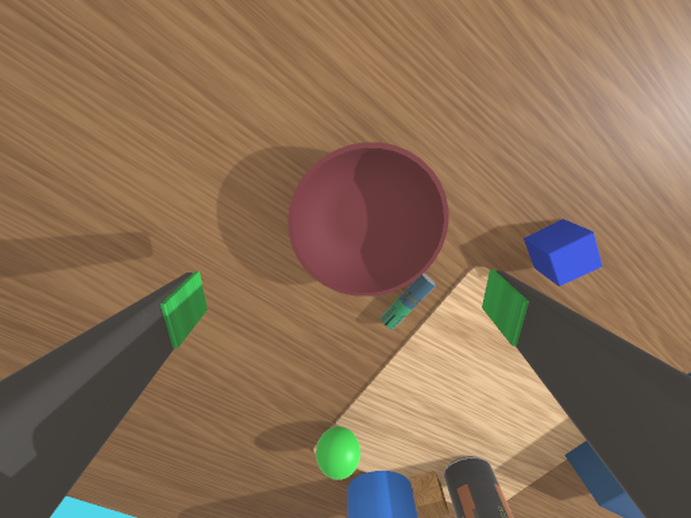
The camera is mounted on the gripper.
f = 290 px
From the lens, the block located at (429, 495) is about 31.5 centimetres away.
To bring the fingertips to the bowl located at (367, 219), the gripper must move 1.6 centimetres right, 0.1 centimetres up and 10.0 centimetres forward.
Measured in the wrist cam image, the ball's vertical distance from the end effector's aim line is 20.8 centimetres down.
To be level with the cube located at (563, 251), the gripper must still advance 7.7 centimetres.
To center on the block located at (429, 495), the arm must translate right.
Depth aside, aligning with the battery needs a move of 4.9 centimetres right and 6.2 centimetres down.
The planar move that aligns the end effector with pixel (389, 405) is 4.4 centimetres right and 18.9 centimetres down.
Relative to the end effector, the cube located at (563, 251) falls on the right.
